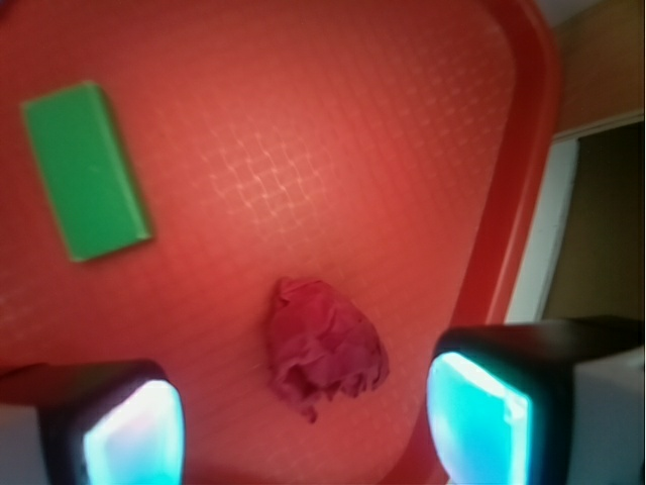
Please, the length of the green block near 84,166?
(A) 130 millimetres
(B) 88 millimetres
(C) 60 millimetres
C

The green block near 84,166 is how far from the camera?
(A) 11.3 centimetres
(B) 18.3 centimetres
A

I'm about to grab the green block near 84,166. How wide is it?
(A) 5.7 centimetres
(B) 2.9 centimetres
B

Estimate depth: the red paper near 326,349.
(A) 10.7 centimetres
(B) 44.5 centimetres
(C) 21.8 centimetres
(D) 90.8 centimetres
A

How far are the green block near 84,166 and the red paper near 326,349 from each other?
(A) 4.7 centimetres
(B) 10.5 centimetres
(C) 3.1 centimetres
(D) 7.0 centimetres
B

